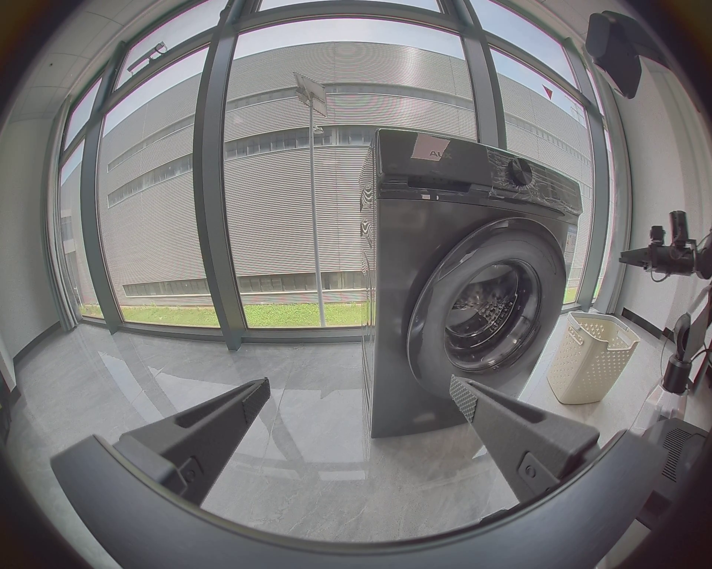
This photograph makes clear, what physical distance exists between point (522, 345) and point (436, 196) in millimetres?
499

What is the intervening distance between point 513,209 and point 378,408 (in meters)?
0.572

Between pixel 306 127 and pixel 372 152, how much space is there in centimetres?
76.1

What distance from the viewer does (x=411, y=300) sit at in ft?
1.184

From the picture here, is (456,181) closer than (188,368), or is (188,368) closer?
(456,181)

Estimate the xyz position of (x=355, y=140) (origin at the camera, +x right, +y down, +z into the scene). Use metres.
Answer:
(0.004, -0.695, 0.804)

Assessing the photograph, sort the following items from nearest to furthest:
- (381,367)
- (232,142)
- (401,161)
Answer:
1. (401,161)
2. (381,367)
3. (232,142)

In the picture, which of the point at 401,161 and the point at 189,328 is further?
the point at 189,328

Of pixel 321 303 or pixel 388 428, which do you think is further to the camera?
pixel 321 303

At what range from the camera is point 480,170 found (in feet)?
0.905

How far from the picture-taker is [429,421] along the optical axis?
1.677ft

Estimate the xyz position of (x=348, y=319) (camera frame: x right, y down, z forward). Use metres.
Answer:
(-0.036, 0.207, 1.120)

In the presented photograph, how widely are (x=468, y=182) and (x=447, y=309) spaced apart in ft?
0.801

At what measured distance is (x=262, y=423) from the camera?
57.7 centimetres

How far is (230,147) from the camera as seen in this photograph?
76.5 cm

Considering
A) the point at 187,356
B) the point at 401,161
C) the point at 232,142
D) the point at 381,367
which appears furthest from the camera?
the point at 187,356

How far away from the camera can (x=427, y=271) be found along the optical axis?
34.4 cm

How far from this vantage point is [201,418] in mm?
52

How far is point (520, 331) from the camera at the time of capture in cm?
42.7

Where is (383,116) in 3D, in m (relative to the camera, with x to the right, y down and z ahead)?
(0.140, -0.832, 0.760)

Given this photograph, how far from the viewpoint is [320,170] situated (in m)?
0.847

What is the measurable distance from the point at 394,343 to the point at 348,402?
0.476 m

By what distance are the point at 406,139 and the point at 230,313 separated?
1.104m
